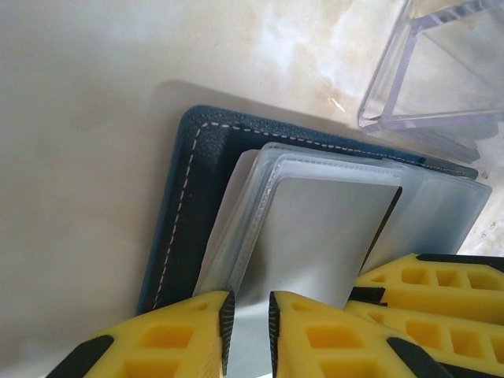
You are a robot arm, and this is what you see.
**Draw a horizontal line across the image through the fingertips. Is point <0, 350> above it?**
No.

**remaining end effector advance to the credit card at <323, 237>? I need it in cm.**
Approximately 1.5 centimetres.

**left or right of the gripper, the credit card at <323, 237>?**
Hmm, right.

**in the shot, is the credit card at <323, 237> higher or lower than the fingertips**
The credit card at <323, 237> is higher in the shot.

